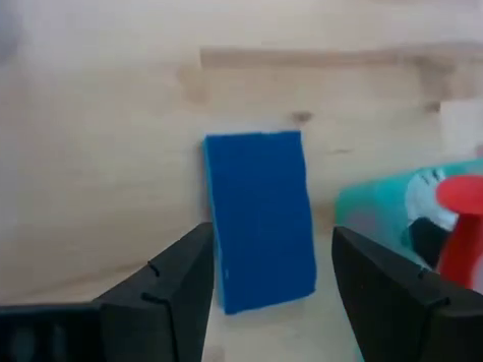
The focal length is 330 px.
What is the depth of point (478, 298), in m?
0.062
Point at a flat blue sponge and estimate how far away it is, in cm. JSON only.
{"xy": [260, 220], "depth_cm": 20.5}
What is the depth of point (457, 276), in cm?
14.7
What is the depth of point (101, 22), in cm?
18.2
